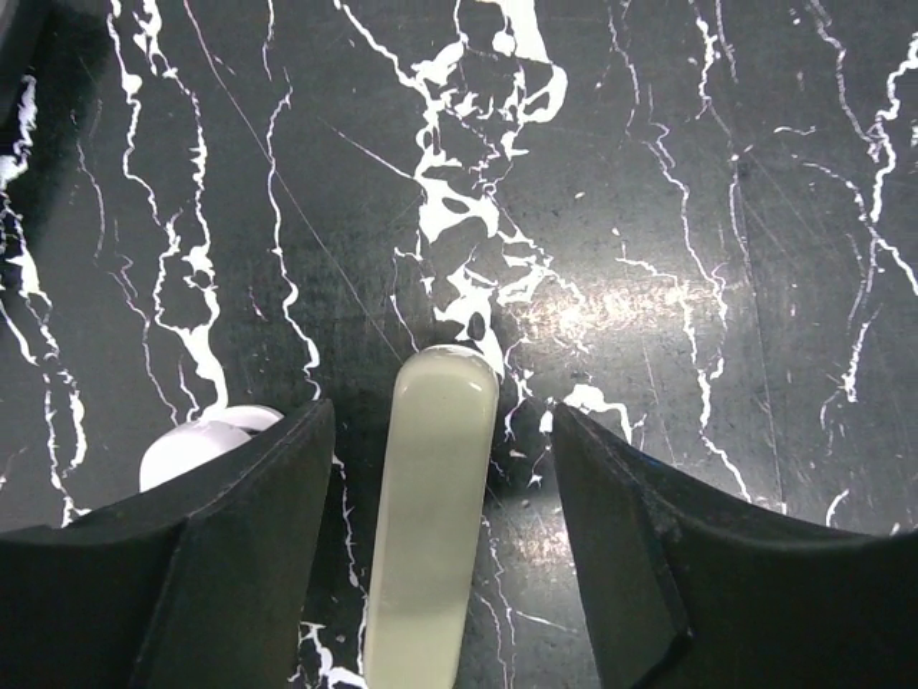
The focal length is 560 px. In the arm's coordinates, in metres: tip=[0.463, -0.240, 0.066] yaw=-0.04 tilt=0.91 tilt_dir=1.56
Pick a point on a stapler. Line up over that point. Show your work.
Stapler: pixel (428, 533)
Going straight down, the gripper lands at: (441, 417)
Error right in the image ≈ -0.003 m
Error up in the image ≈ -0.030 m
Image right, in the arm's axes = (cos(yaw), sin(yaw)) = (cos(-0.04), sin(-0.04)) = (0.999, -0.040)
Image up, in the arm's axes = (-sin(yaw), cos(yaw)) = (0.040, 0.999)
Move = error right * image right + error up * image up = -0.003 * (0.999, -0.040) + (-0.030) * (0.040, 0.999) = (-0.004, -0.030) m
Target = tip + move = (0.463, -0.240) + (-0.004, -0.030) = (0.459, -0.270) m
Length of the move = sqrt((-0.004)^2 + (-0.030)^2) = 0.030 m
Lined up before moving (within 0.02 m)? 0.030 >= 0.02, so no
